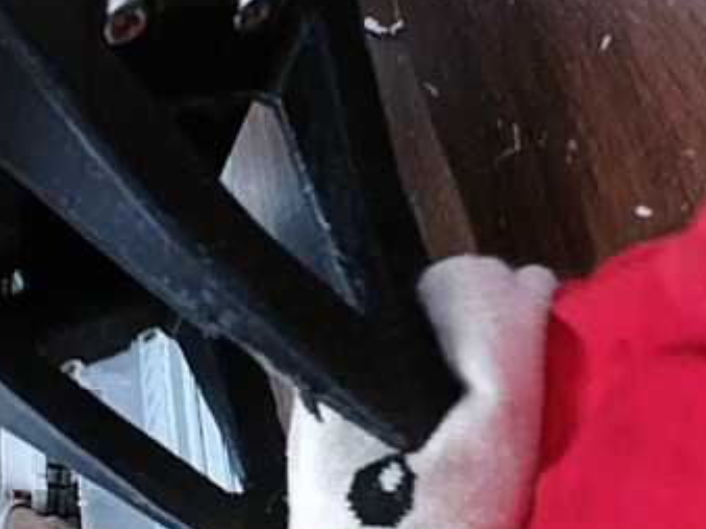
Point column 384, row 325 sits 9 centimeters from the camera.
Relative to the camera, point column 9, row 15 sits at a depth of 7 centimeters.
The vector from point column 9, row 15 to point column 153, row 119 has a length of 2 centimeters.
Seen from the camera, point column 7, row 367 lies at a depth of 11 centimeters.
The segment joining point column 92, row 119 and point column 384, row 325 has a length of 4 centimeters.
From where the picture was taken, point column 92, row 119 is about 7 centimeters away.
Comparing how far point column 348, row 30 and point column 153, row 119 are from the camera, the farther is point column 348, row 30.
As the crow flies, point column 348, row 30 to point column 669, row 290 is 6 centimeters.
